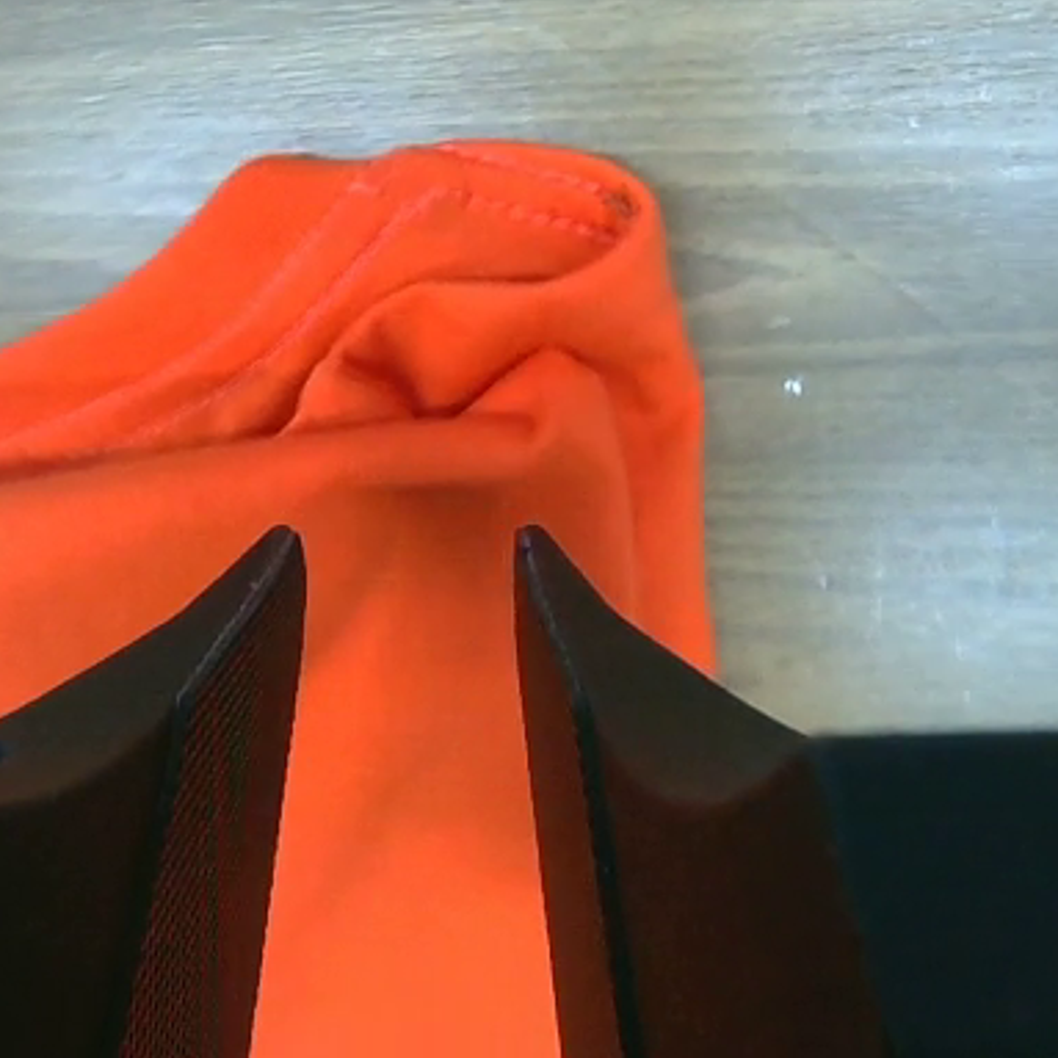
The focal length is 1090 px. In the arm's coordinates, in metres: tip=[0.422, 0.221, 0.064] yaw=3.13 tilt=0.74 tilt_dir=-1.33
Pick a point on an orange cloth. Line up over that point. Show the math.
Orange cloth: at (412, 354)
Where the gripper would land: (440, 510)
Offset right in the picture ≈ -0.006 m
Offset up in the picture ≈ 0.024 m
Picture right, in the arm's axes = (cos(yaw), sin(yaw)) = (cos(3.13), sin(3.13)) = (-1.000, 0.012)
Picture up, in the arm's axes = (-sin(yaw), cos(yaw)) = (-0.012, -1.000)
Move = offset right × picture right + offset up × picture up = -0.006 × (-1.000, 0.012) + 0.024 × (-0.012, -1.000) = (0.006, -0.024) m
Goal = tip + move = (0.422, 0.221) + (0.006, -0.024) = (0.428, 0.197) m
Distance to move = √(0.006² + (-0.024)²) = 0.025 m
Lined up to begin with (within 0.02 m)? 0.025 ≥ 0.02, so no
